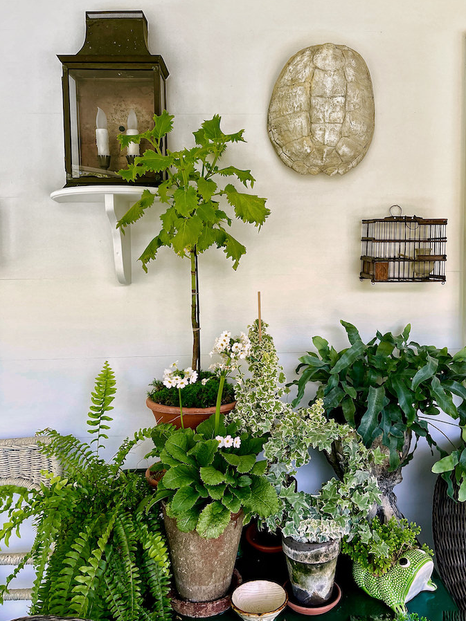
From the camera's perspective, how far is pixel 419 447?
178cm

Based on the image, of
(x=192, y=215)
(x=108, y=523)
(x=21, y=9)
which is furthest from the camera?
(x=21, y=9)

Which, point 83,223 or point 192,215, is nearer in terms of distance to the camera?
point 192,215

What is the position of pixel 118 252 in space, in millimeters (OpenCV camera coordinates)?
(-371, -187, 1617)

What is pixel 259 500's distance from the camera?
118cm

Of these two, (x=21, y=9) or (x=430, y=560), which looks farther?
(x=21, y=9)

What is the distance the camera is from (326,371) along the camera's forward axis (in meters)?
1.56

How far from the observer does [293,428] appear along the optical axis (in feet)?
4.40

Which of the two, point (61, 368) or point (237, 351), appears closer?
point (237, 351)

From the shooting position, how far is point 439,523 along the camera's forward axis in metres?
1.60

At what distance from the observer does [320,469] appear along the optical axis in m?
1.78

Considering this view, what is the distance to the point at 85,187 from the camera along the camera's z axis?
4.90ft

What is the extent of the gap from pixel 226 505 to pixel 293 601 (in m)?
0.38

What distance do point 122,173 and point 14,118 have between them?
1.84 feet

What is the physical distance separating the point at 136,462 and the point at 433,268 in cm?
123

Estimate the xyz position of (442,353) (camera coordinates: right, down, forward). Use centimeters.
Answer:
(66, 13, 156)

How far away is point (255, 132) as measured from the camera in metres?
1.72

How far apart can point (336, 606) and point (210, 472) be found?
1.75ft

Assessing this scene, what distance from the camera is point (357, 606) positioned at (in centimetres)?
131

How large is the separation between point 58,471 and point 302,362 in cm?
89

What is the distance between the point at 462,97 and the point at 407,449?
1.21 meters

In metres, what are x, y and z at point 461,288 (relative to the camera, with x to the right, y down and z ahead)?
(0.81, -0.08, 1.77)

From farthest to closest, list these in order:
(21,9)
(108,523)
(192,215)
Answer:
(21,9) → (192,215) → (108,523)
